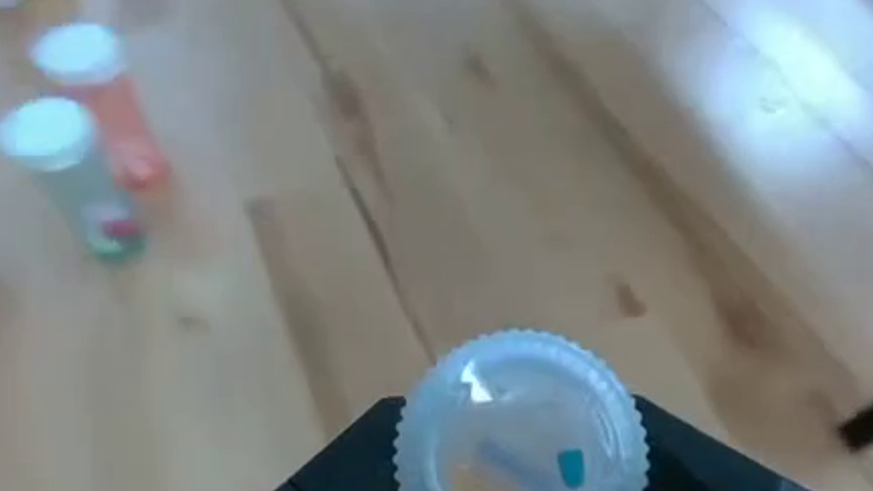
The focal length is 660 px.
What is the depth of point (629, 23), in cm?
34.9
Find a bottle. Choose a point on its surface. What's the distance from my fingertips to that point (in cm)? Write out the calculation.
Where the fingertips would meet: at (529, 432), depth ≈ 10.9 cm
Bottle: at (45, 134), depth ≈ 20.6 cm
Ahead = object depth - fingertip depth = 20.6 - 10.9 = 9.7 cm
Right of the fingertips ≈ -14.3 cm
Down from the fingertips ≈ -7.7 cm
Distance = √(ahead² + right² + down²) = √(9.7² + (-14.3)² + (-7.7)²) = 18.9 cm
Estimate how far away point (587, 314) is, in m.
0.26
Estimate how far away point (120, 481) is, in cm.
21.3
